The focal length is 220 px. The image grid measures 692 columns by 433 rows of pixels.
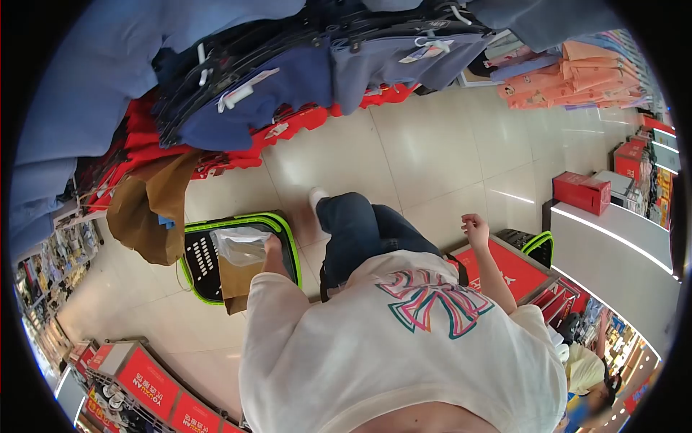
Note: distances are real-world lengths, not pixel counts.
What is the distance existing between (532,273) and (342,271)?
3.297 feet

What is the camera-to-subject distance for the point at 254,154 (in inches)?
33.53

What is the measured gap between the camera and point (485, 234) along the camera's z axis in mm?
497

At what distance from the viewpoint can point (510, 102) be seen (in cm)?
61.5

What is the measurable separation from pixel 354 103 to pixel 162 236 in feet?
2.047

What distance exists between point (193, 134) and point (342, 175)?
2.973 feet

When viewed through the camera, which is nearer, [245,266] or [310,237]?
[245,266]

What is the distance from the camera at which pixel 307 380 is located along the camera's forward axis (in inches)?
6.30

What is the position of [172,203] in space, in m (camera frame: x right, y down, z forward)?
(-0.373, -0.045, 0.358)

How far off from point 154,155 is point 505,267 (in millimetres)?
1454

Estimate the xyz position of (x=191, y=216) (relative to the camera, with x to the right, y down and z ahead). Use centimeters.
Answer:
(-93.5, -5.0, 107.8)

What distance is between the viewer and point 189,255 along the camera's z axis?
2.603ft

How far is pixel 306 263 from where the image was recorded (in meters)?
1.273

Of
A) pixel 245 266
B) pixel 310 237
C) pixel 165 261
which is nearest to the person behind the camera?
pixel 165 261

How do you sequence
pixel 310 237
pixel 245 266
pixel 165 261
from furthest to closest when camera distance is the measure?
pixel 310 237
pixel 245 266
pixel 165 261

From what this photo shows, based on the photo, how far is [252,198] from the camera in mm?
1123

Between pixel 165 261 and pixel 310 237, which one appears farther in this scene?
pixel 310 237

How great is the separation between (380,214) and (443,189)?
760 mm

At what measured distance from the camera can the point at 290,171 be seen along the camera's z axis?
43.20 inches

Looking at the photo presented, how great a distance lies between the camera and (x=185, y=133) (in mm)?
256

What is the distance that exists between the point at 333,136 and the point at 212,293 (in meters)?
0.967

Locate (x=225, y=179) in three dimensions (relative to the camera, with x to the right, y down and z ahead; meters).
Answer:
(-0.672, -0.245, 1.052)
